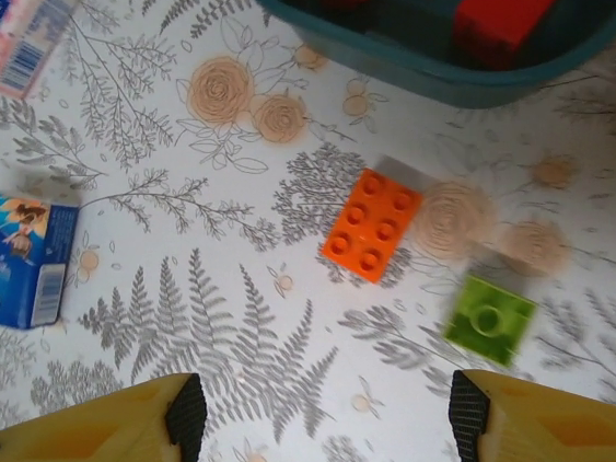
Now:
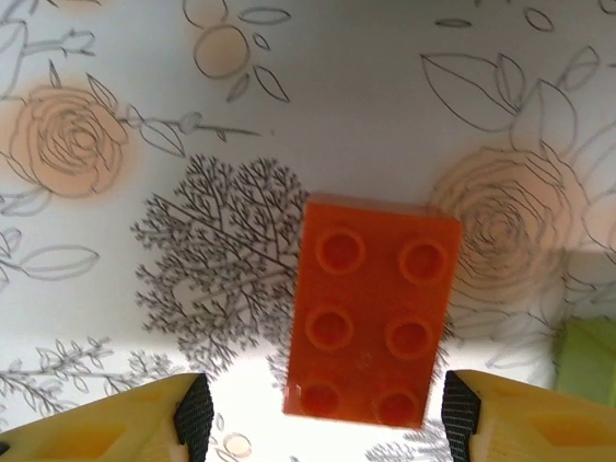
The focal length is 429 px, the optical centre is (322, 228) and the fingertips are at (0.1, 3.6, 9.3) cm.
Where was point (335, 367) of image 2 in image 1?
[351, 233]
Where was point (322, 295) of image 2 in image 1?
[357, 201]
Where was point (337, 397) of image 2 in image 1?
[345, 250]
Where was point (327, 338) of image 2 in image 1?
[352, 221]
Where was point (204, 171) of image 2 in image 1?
[327, 149]
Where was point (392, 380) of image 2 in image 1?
[372, 248]
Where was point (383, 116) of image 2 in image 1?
[411, 153]
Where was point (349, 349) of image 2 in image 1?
[359, 229]
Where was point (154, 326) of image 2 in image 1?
[276, 209]
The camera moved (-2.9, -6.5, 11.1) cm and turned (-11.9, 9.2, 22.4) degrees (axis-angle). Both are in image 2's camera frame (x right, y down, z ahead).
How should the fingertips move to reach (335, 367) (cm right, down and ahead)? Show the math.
Same point in image 1: (351, 233)
Lens distortion: small
Corrected for the turn = (351, 233) rotated by (11.9, -9.2, -22.4) degrees = (265, 147)
Parallax in y = 147 - 367 = -220 px
Pixels from centre = 147 - 228 = -81 px
Depth = (focal length * move down - pixels from centre * move ahead) / parallax = (429 * (-6.5) - (-81) * 11.1) / (-220) = (-2788.5 - (-899.1)) / (-220) = -1889.4 / (-220) = 8.6 cm
Right of the camera = (x - centre x) * depth / focal length = (335 - 322) * 8.6 / 429 = 0.3 cm
Down from the camera = (y - centre y) * depth / focal length = (367 - 228) * 8.6 / 429 = 2.8 cm
From the fingertips = (right, down, depth) - fingertips = (0.3, 2.8, 8.6) - (0.1, 3.6, 9.3) = (0.2, -0.8, -0.7) cm
Between the fingers? maybe
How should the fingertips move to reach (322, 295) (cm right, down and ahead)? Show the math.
Same point in image 1: (357, 201)
Lens distortion: small
Corrected for the turn = (357, 201) rotated by (11.9, -9.2, -22.4) degrees = (258, 113)
Parallax in y = 113 - 295 = -182 px
Pixels from centre = 113 - 228 = -115 px
Depth = (focal length * move down - pixels from centre * move ahead) / parallax = (429 * (-6.5) - (-115) * 11.1) / (-182) = (-2788.5 - (-1276.5)) / (-182) = -1512 / (-182) = 8.3 cm
Right of the camera = (x - centre x) * depth / focal length = (322 - 322) * 8.3 / 429 = 0.0 cm
Down from the camera = (y - centre y) * depth / focal length = (295 - 228) * 8.3 / 429 = 1.3 cm
From the fingertips = (right, down, depth) - fingertips = (0.0, 1.3, 8.3) - (0.1, 3.6, 9.3) = (-0.1, -2.3, -1.0) cm
Between the fingers? no
